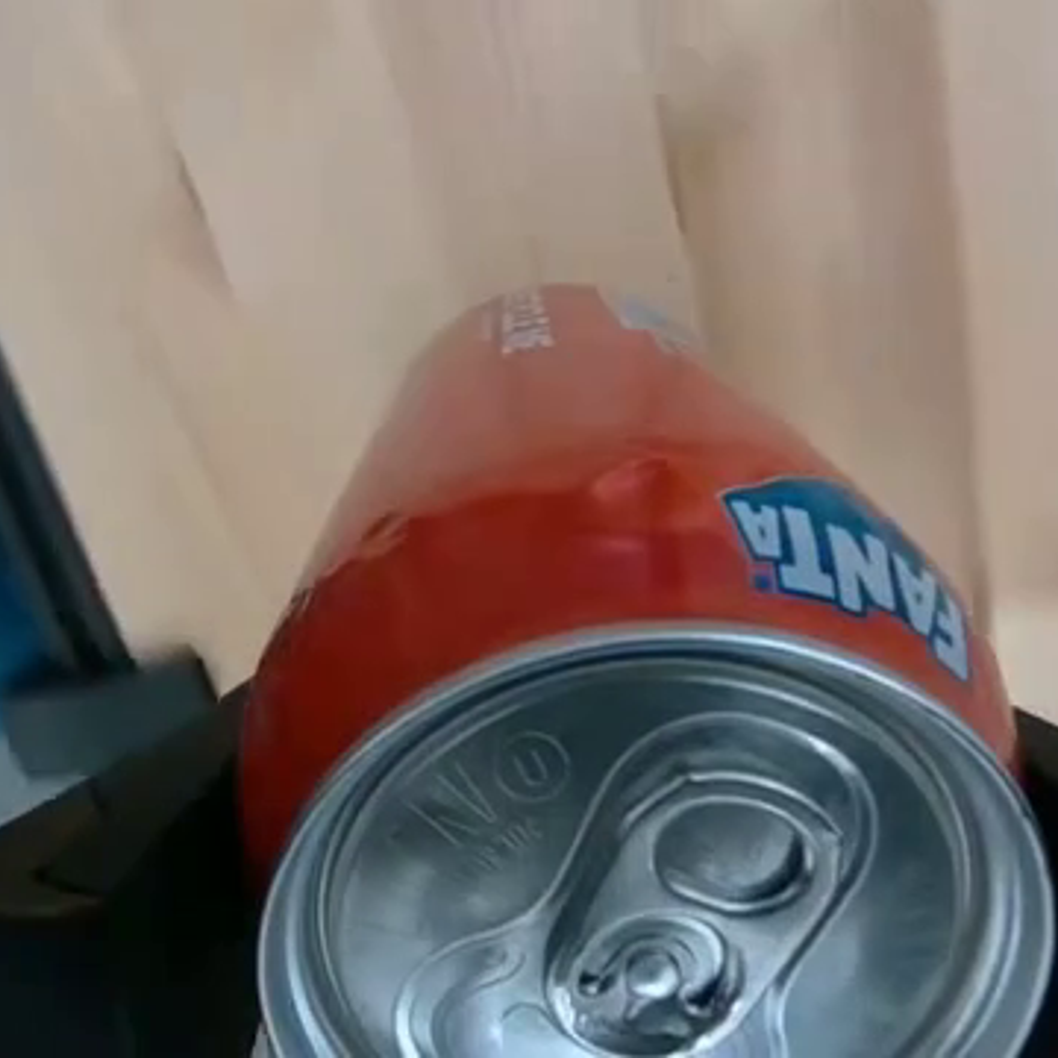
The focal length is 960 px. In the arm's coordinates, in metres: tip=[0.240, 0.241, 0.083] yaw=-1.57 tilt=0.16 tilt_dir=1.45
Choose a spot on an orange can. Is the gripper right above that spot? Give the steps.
Orange can: at (580, 495)
Spot straight below the gripper: (608, 696)
Gap right in the image ≈ -0.001 m
Gap up in the image ≈ 0.034 m
Image right, in the arm's axes = (cos(yaw), sin(yaw)) = (cos(-1.57), sin(-1.57)) = (0.001, -1.000)
Image up, in the arm's axes = (-sin(yaw), cos(yaw)) = (1.000, 0.001)
Move = gap right × image right + gap up × image up = -0.001 × (0.001, -1.000) + 0.034 × (1.000, 0.001) = (0.034, 0.001) m
New position = tip + move = (0.240, 0.241) + (0.034, 0.001) = (0.274, 0.242) m
Length of the move = √(0.034² + 0.001²) = 0.034 m
Lined up (within 0.02 m)? 0.034 ≥ 0.02, so no
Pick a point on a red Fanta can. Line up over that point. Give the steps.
Red Fanta can: at (627, 680)
Spot straight below the gripper: (608, 696)
Gap right in the image ≈ 0.003 m
Gap up in the image ≈ 0.025 m
Image right, in the arm's axes = (cos(yaw), sin(yaw)) = (cos(-1.57), sin(-1.57)) = (0.001, -1.000)
Image up, in the arm's axes = (-sin(yaw), cos(yaw)) = (1.000, 0.001)
Move = gap right × image right + gap up × image up = 0.003 × (0.001, -1.000) + 0.025 × (1.000, 0.001) = (0.025, -0.003) m
New position = tip + move = (0.240, 0.241) + (0.025, -0.003) = (0.265, 0.238) m
Length of the move = √(0.025² + (-0.003)²) = 0.025 m
Already lined up (within 0.02 m)? 0.025 ≥ 0.02, so no
